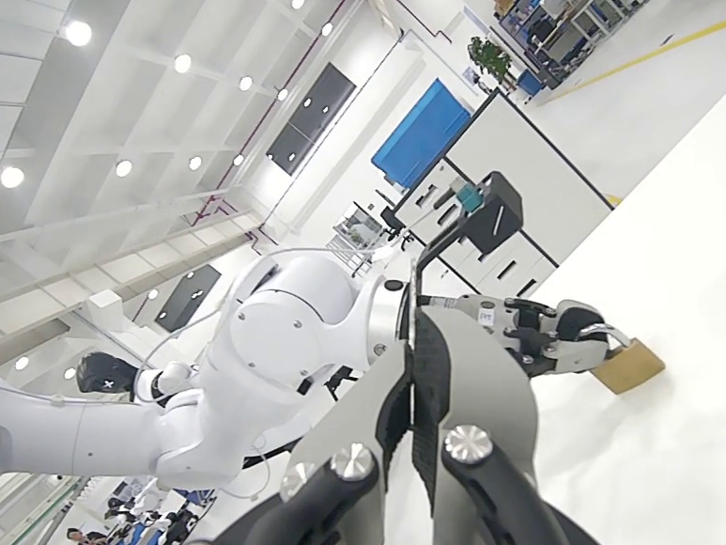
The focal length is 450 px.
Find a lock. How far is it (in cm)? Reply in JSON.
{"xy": [632, 367], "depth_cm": 34.1}
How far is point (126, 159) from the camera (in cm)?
481.7
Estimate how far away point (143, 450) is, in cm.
49.4
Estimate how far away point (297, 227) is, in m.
6.13
